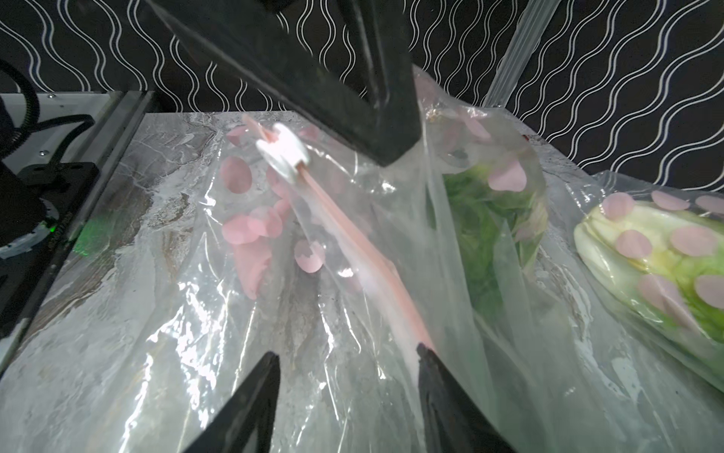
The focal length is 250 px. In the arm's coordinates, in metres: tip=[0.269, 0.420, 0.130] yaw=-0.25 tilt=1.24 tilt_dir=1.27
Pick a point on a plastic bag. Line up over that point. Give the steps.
Plastic bag: at (649, 231)
Spot straight below the gripper: (329, 422)
Offset right in the picture ≈ 0.286 m
Offset up in the picture ≈ 0.130 m
Picture right, in the arm's axes = (cos(yaw), sin(yaw)) = (cos(-0.25), sin(-0.25)) = (0.969, -0.247)
Picture up, in the arm's axes = (-sin(yaw), cos(yaw)) = (0.247, 0.969)
Move = offset right × picture right + offset up × picture up = 0.286 × (0.969, -0.247) + 0.130 × (0.247, 0.969) = (0.309, 0.055) m
New position = tip + move = (0.269, 0.420) + (0.309, 0.055) = (0.578, 0.475) m
Length of the move = √(0.309² + 0.055²) = 0.314 m
Lined up to begin with (within 0.02 m)? 0.314 ≥ 0.02, so no
